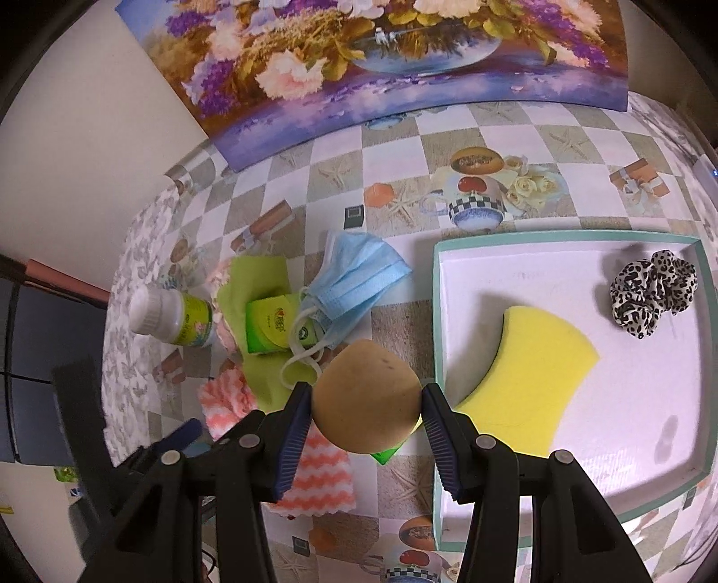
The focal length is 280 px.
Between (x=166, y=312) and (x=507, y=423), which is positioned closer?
(x=507, y=423)

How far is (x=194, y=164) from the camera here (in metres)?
0.366

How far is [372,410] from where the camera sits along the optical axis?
0.103 metres

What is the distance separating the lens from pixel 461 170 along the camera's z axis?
222mm

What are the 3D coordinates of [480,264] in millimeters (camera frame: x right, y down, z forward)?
(91, -40, 199)

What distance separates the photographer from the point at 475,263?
7.88 inches

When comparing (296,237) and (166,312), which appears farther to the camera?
(296,237)

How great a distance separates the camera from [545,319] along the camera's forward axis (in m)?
0.148

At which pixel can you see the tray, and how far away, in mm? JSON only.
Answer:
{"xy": [570, 236], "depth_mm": 158}

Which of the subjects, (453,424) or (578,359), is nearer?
(453,424)

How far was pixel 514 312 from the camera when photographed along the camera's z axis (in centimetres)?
15.8

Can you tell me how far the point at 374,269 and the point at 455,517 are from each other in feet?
0.678

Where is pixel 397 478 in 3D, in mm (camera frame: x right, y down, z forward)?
(27, 129, 190)

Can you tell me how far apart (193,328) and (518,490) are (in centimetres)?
29.5

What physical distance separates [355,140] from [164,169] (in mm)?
445

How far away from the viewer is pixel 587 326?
6.27 inches

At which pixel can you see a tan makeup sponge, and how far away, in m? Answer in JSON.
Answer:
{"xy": [366, 402], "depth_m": 0.104}

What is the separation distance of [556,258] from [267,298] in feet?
0.807

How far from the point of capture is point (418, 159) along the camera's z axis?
0.786ft
